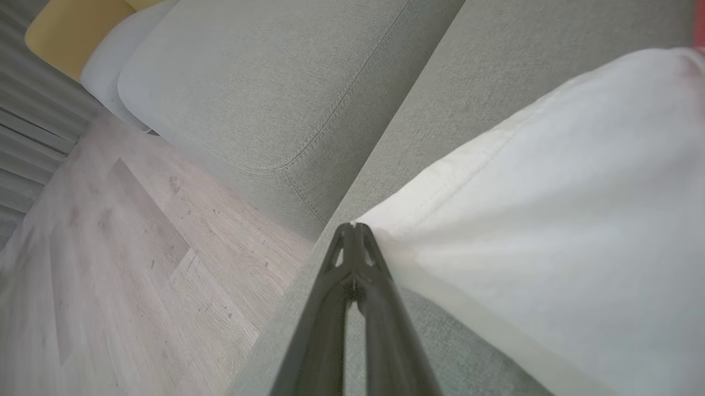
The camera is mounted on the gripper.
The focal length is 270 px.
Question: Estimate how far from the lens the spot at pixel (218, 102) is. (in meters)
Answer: approximately 0.409 m

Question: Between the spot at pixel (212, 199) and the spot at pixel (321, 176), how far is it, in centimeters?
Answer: approximately 76.4 cm

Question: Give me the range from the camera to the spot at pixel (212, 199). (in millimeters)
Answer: approximately 941 mm

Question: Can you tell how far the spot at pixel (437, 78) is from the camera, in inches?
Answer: approximately 8.9 in

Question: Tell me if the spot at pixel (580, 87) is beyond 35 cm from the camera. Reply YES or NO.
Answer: NO

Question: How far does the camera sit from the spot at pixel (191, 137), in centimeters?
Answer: approximately 45.6 cm

